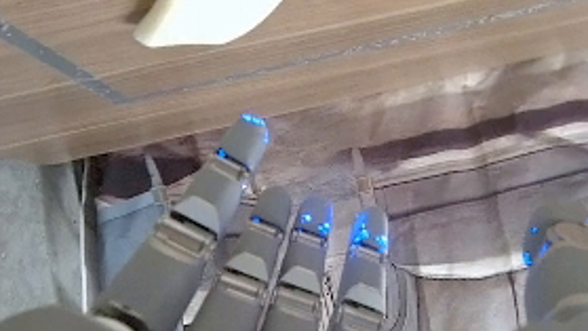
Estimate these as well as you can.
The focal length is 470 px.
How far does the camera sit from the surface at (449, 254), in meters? The depth of the surface at (449, 254) is 0.740 meters.
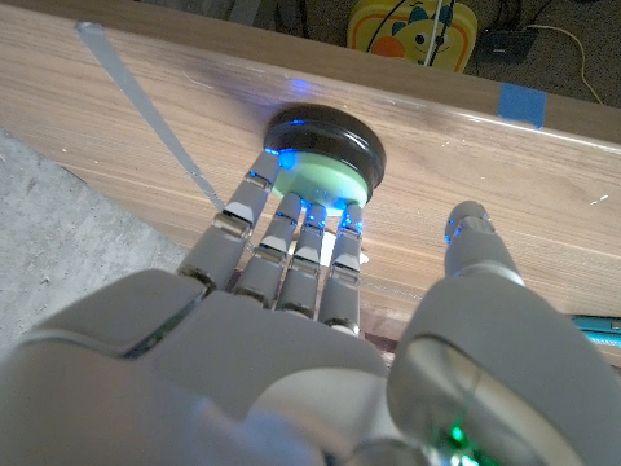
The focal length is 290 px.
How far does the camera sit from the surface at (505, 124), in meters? The depth of the surface at (505, 124) is 0.149 meters.
